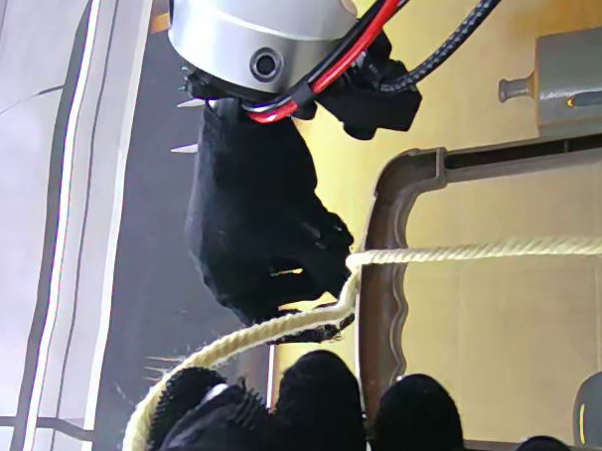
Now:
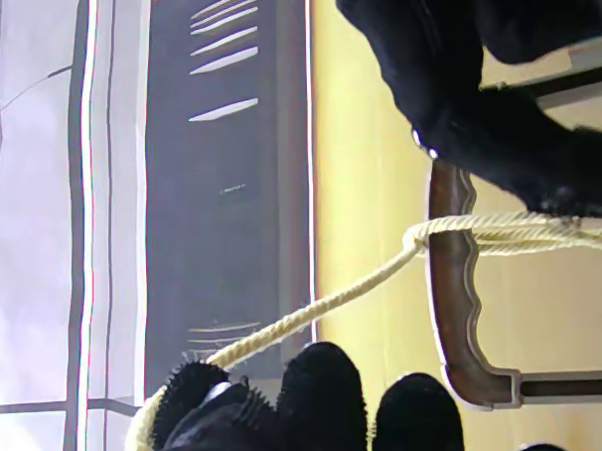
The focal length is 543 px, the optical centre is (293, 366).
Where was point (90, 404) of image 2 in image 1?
[39, 423]
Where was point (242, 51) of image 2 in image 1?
hidden
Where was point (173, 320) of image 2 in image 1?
[132, 345]
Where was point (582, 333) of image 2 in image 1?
[532, 397]
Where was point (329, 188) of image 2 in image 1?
hidden
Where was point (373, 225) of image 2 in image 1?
hidden
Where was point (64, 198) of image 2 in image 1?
[39, 212]
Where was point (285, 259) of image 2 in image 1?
hidden
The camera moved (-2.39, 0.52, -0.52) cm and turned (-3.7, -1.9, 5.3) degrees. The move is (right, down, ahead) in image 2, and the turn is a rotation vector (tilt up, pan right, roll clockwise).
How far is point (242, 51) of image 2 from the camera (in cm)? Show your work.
Match in image 1: hidden, so can't triangulate
Estimated depth ≈ 53.8 cm
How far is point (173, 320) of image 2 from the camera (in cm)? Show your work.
Match in image 1: (132, 345)
Lens distortion: small
Without the rotation = (132, 345) rotated by (3.7, 1.9, -5.3) degrees = (148, 324)
Shift in x = 148 - 173 = -25 px
Pixels from centre = 148 - 293 = -145 px
Depth = (focal length * move right - pixels from centre * move ahead) / shift = (543 * (-2.39) - (-145) * (-0.52)) / (-25) = (-1297.77 - 75.4) / (-25) = -1373.17 / (-25) = 54.9 cm
